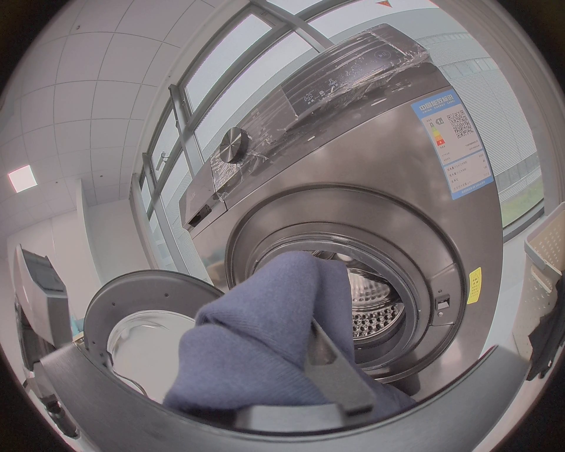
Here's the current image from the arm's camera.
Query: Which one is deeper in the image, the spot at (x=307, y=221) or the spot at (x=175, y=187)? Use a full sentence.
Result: Checking the spot at (x=175, y=187) against the spot at (x=307, y=221), the farther from the camera turns out to be the spot at (x=175, y=187).
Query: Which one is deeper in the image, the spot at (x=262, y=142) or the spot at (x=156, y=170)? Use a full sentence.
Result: Checking the spot at (x=156, y=170) against the spot at (x=262, y=142), the farther from the camera turns out to be the spot at (x=156, y=170).
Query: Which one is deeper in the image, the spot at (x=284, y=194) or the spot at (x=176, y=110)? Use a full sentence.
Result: Checking the spot at (x=176, y=110) against the spot at (x=284, y=194), the farther from the camera turns out to be the spot at (x=176, y=110).
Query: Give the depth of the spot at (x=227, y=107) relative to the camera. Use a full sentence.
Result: The camera is separated from the spot at (x=227, y=107) by 114.5 cm.
